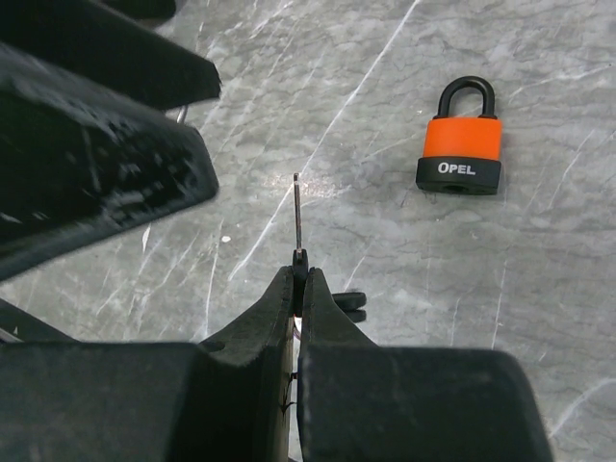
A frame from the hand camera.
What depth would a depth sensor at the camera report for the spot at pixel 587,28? The camera is 21.7 cm from the spot at pixel 587,28.
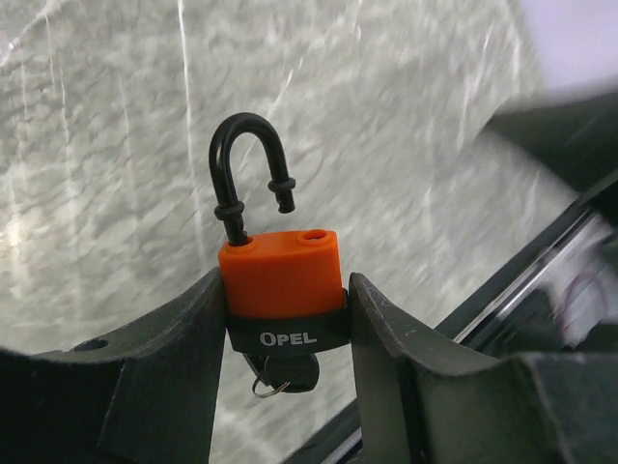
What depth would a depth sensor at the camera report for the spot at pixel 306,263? The camera is 12.6 cm from the spot at pixel 306,263.
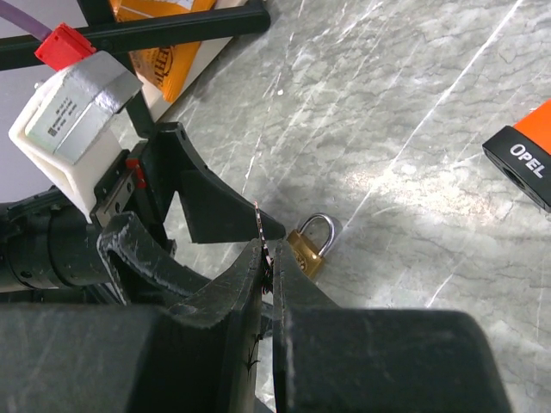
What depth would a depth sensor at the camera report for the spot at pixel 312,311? The camera is 3.4 cm from the spot at pixel 312,311.
